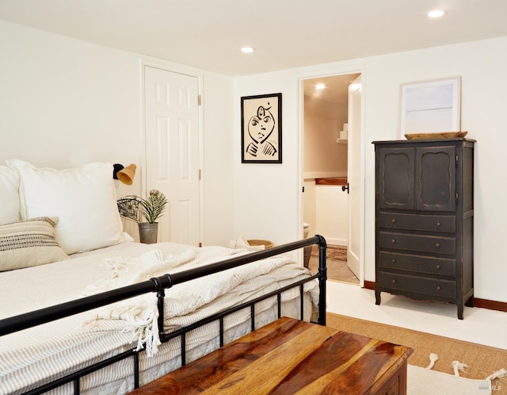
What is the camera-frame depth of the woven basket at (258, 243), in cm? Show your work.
Edges: (246, 241), (273, 245)
Physical span across the line of sight ≈ 29.8 cm
Span in pixels = sqrt((273 - 246)^2 + (245 - 241)^2) = 27 px
Focal length ≈ 430 px
Depth = focal length * physical span / span in pixels = 430 * 29.8 / 27 = 474.6 cm
